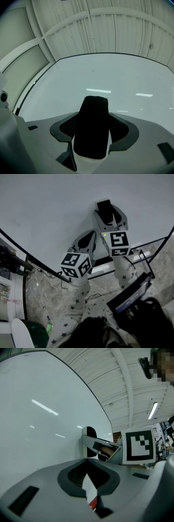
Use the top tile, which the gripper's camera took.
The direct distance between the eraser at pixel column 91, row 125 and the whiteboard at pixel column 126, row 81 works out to 16.3 centimetres.
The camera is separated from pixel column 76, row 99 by 14.3 centimetres.
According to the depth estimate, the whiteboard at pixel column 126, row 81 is 14.0 centimetres from the camera.
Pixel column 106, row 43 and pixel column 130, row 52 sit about 77.9 centimetres from each other.
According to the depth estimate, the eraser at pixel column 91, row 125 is 8.2 centimetres from the camera.
